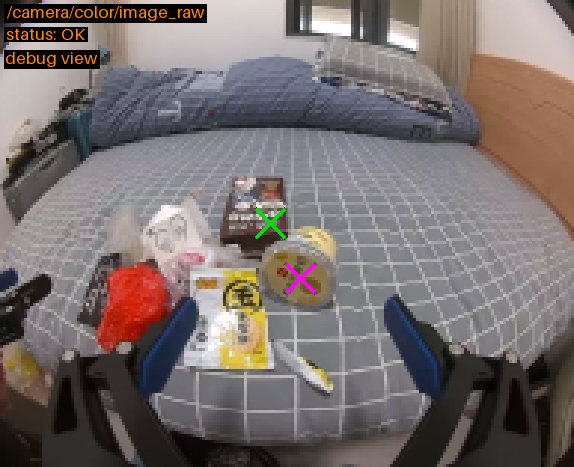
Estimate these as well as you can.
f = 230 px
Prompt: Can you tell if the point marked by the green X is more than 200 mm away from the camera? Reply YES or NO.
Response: YES.

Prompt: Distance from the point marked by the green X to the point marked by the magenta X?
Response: About 100 mm.

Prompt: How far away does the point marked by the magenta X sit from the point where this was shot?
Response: About 240 mm.

